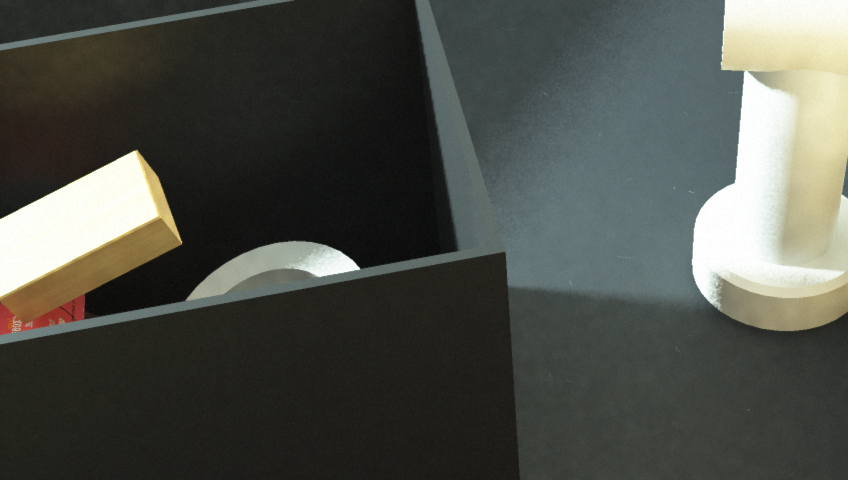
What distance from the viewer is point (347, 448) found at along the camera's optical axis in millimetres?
675

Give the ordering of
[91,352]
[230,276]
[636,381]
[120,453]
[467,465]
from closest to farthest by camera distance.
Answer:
[91,352] → [120,453] → [467,465] → [230,276] → [636,381]

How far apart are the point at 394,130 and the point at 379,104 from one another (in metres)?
0.020

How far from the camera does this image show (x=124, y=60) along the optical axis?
74.8cm

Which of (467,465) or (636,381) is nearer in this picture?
(467,465)

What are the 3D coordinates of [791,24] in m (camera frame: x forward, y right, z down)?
(0.719, 0.174, -0.102)

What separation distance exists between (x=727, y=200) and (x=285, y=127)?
0.266m

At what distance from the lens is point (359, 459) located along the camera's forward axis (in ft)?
2.236

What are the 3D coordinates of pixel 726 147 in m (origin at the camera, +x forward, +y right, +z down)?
(0.966, 0.192, -0.059)

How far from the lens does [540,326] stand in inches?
34.29

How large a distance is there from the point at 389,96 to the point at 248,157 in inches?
3.23

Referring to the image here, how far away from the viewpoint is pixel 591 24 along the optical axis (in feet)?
3.507

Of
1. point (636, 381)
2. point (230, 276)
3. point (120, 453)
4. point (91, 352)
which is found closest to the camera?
point (91, 352)

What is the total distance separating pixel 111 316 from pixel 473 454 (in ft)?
0.612

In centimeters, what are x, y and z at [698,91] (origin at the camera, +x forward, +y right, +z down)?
(100.8, 18.2, -9.9)

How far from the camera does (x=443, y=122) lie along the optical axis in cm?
71.5

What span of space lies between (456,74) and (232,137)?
0.930 ft

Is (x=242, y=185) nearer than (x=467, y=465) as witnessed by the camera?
No

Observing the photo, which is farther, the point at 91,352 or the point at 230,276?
the point at 230,276

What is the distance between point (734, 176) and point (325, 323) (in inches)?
16.17

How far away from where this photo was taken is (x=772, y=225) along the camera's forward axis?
823mm

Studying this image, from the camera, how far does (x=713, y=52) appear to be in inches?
40.77

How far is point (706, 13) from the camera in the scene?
106.7cm
